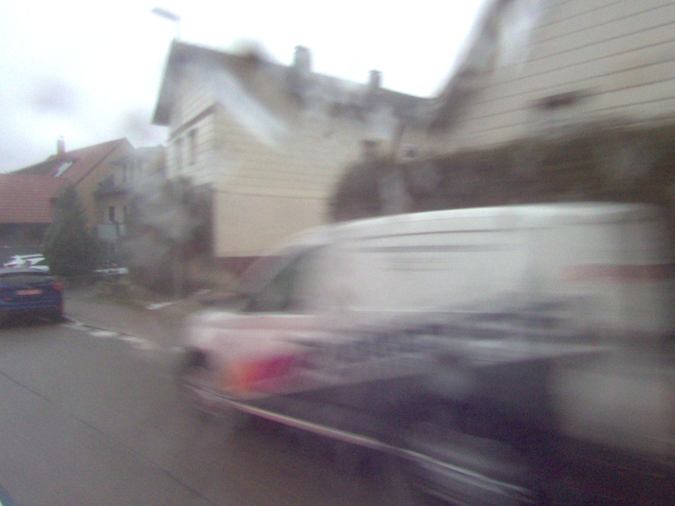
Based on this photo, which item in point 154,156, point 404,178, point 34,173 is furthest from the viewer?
point 34,173

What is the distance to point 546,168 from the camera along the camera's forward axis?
5719 mm

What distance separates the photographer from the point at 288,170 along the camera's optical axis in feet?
54.9

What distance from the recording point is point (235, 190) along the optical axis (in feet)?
51.7

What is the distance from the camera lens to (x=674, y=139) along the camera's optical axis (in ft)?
15.2

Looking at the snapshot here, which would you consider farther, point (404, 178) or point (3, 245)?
point (3, 245)

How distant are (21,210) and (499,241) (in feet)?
139

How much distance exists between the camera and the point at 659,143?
15.8 ft

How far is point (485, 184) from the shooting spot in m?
6.48

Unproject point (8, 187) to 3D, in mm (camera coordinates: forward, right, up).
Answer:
(38207, -24939, 4863)

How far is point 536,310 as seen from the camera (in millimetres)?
2382

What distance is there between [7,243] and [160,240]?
28.7 meters

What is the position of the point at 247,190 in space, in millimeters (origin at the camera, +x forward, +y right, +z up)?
(15995, -2940, 2011)

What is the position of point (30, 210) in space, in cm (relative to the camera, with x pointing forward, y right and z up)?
(3768, -2305, 314)

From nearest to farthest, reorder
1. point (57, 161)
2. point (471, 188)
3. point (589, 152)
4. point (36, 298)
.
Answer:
1. point (589, 152)
2. point (471, 188)
3. point (36, 298)
4. point (57, 161)

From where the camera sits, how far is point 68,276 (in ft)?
77.6

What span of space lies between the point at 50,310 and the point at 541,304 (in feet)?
43.5

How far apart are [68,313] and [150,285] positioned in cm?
244

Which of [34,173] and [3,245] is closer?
[3,245]

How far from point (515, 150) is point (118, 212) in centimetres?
3697

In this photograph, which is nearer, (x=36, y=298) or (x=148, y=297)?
(x=36, y=298)

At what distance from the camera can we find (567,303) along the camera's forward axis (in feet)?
7.50

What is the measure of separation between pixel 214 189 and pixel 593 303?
1435cm
